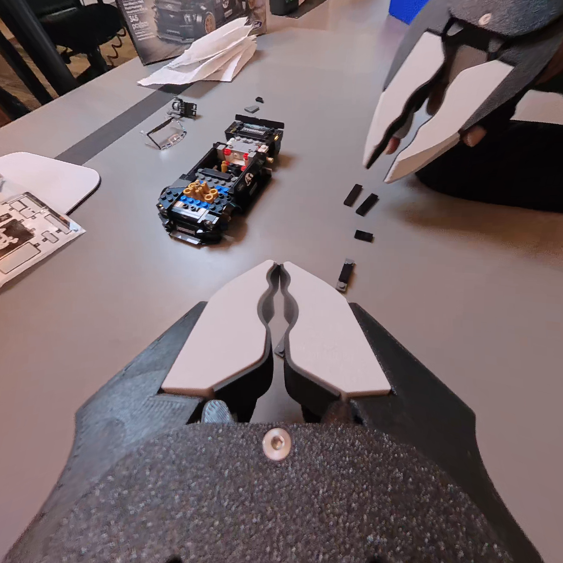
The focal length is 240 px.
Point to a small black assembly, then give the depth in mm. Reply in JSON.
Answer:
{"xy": [184, 106], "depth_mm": 338}

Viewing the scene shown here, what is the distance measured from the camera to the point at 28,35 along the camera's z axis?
371 millimetres

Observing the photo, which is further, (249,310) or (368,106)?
(368,106)

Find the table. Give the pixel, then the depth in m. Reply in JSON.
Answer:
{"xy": [122, 289], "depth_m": 0.205}

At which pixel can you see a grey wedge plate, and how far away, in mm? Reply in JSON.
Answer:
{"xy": [251, 108], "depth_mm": 343}

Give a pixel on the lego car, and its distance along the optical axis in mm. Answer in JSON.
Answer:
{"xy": [219, 179], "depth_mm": 235}

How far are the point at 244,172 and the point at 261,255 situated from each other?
0.09 metres

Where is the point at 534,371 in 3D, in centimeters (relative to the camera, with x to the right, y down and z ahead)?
(16.8, 6.0, 15.7)

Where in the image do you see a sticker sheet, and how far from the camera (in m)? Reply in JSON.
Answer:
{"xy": [27, 234], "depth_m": 0.227}

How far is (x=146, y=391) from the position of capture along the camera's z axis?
0.203 feet

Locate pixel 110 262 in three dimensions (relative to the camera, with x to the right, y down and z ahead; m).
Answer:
(-0.160, -0.018, 0.221)

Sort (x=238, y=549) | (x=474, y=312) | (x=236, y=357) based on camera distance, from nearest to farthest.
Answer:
1. (x=238, y=549)
2. (x=236, y=357)
3. (x=474, y=312)

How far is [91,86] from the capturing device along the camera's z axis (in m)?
0.41

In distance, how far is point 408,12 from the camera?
51.3 centimetres

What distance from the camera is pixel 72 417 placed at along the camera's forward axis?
15.8 centimetres

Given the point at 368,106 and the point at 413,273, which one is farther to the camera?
the point at 368,106

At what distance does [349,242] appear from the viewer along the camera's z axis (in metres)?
0.22

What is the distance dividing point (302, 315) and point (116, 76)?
0.60 m

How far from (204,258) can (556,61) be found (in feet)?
0.99

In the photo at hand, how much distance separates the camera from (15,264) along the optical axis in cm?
21.4

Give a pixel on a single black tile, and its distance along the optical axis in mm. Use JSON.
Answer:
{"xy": [363, 236], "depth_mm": 218}

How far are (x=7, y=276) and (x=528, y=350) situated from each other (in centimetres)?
42.0

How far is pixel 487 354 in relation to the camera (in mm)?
164
